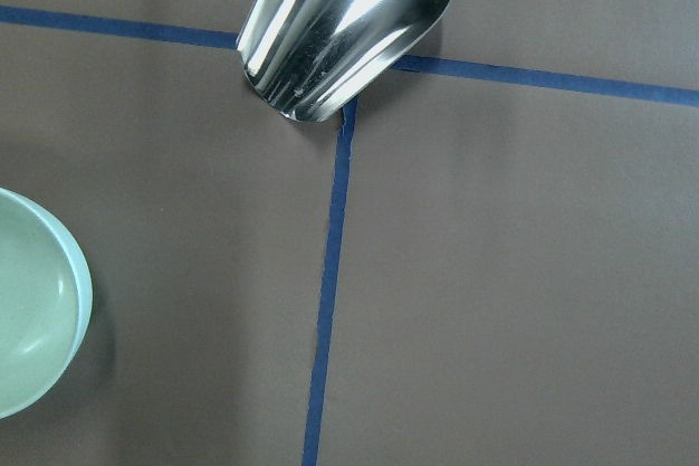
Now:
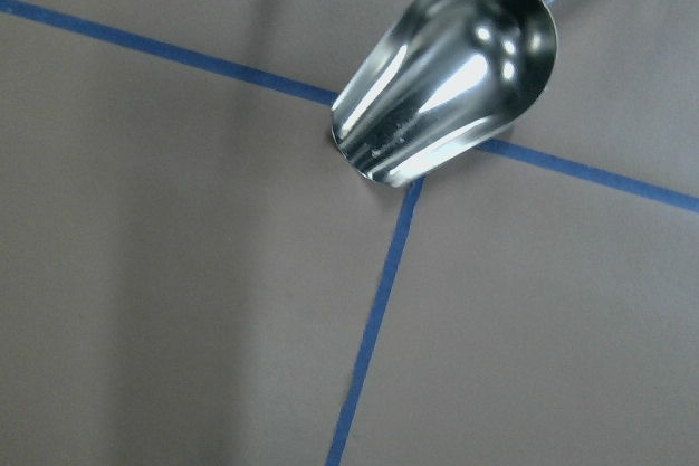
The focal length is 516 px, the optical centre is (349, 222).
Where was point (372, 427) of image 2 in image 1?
[347, 385]
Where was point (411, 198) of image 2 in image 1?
[346, 134]
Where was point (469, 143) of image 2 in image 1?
[390, 60]
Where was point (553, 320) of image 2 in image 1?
[520, 240]
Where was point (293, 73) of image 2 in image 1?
[196, 21]
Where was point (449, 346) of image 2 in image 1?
[414, 287]
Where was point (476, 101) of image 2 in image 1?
[390, 13]
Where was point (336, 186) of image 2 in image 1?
[264, 134]
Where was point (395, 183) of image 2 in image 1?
[321, 117]
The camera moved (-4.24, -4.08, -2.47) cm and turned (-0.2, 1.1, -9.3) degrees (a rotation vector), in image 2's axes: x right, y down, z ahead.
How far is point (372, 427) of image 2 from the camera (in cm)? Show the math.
Match in image 1: (347, 385)
Lens distortion: small
Corrected for the turn = (347, 385) rotated by (0.2, -1.1, 9.3) degrees = (311, 380)
Parallax in x = 311 - 372 = -61 px
Pixels from centre = 311 - 349 = -38 px
Depth = (focal length · move right - pixels from centre · move ahead) / parallax = (516 · (-4.24) - (-38) · (-2.47)) / (-61) = (-2187.84 - 93.86) / (-61) = -2281.7 / (-61) = 37.4 cm
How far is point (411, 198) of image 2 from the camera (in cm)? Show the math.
Match in image 1: (346, 134)
Lens distortion: small
Corrected for the turn = (346, 134) rotated by (0.2, -1.1, 9.3) degrees = (351, 132)
Parallax in y = 132 - 198 = -66 px
Pixels from centre = 132 - 222 = -90 px
Depth = (focal length · move down - pixels from centre · move ahead) / parallax = (516 · (-4.08) - (-90) · (-2.47)) / (-66) = (-2105.28 - 222.3) / (-66) = -2327.58 / (-66) = 35.3 cm
